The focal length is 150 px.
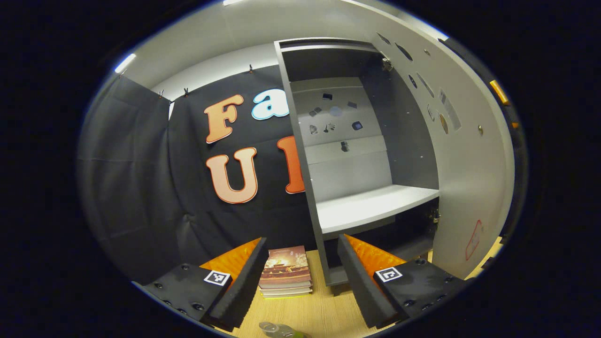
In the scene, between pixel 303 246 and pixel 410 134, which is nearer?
pixel 410 134

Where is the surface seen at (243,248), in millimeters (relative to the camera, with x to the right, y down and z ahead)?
(-52, 81, 114)

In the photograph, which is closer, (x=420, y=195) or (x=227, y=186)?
(x=420, y=195)

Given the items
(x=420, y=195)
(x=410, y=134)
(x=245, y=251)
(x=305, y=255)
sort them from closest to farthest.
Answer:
(x=245, y=251)
(x=420, y=195)
(x=410, y=134)
(x=305, y=255)

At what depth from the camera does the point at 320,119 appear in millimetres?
603

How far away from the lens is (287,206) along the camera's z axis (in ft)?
2.428

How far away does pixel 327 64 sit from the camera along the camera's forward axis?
0.468 metres

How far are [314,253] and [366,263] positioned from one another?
2.311 feet

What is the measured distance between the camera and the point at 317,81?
613 millimetres

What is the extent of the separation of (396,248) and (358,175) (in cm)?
36.0

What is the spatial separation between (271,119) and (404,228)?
34.39 inches

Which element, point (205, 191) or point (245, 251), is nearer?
point (245, 251)

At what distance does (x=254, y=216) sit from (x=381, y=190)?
64.3cm

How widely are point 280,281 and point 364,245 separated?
0.431 meters

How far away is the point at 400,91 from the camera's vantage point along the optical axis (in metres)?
0.353

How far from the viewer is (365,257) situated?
95mm

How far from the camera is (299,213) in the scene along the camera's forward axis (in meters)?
0.737

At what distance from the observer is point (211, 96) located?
2.570ft

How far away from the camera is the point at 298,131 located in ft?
0.985

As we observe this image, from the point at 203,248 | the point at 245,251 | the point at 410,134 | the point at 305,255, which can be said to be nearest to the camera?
the point at 245,251

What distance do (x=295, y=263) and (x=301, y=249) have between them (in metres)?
0.115

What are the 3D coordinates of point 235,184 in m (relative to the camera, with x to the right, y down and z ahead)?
(-0.355, 0.085, 0.763)

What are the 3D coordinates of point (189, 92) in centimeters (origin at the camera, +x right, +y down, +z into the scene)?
(-84.6, -67.6, 75.8)
